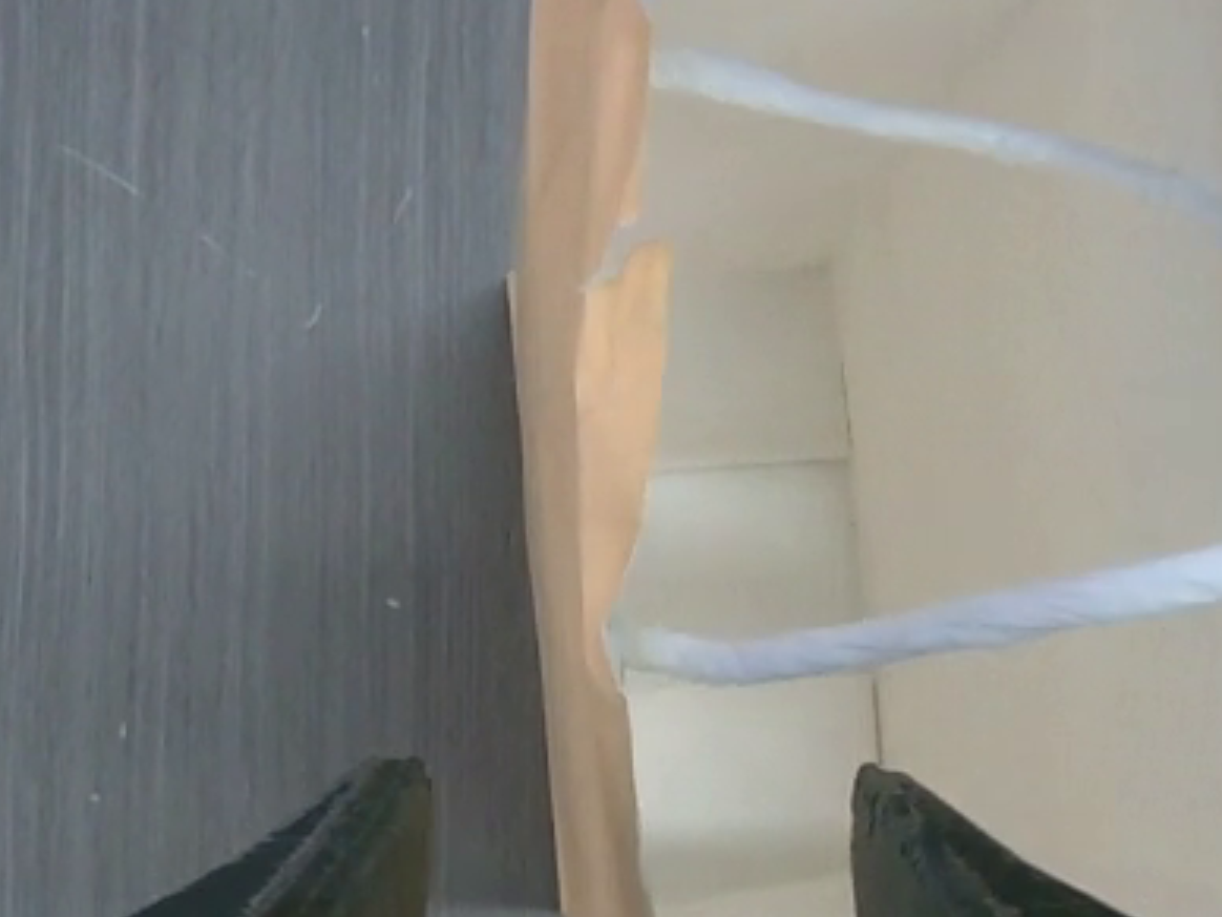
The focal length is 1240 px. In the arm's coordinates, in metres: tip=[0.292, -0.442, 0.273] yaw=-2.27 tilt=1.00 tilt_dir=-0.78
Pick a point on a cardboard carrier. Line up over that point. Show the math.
Cardboard carrier: pixel (855, 373)
Spot straight below the gripper: (546, 779)
Error right in the picture ≈ 0.100 m
Error up in the picture ≈ 0.133 m
Picture right, in the arm's axes = (cos(yaw), sin(yaw)) = (cos(-2.27), sin(-2.27)) = (-0.644, -0.765)
Picture up, in the arm's axes = (-sin(yaw), cos(yaw)) = (0.765, -0.644)
Move = error right × picture right + error up × picture up = 0.100 × (-0.644, -0.765) + 0.133 × (0.765, -0.644) = (0.037, -0.162) m
Goal = tip + move = (0.292, -0.442) + (0.037, -0.162) = (0.329, -0.604) m
Length of the move = √(0.037² + (-0.162)²) = 0.166 m
Lined up to begin with (within 0.02 m)? 0.166 ≥ 0.02, so no
